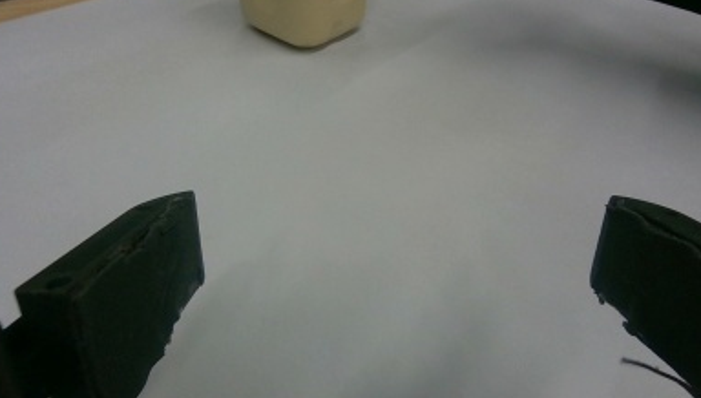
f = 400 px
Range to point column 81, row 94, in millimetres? 258 mm
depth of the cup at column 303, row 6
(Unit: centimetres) 28 cm
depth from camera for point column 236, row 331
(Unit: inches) 6 in
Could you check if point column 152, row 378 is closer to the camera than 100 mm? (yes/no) No
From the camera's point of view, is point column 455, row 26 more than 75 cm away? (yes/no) No
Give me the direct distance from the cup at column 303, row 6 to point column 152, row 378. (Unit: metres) 0.25 m
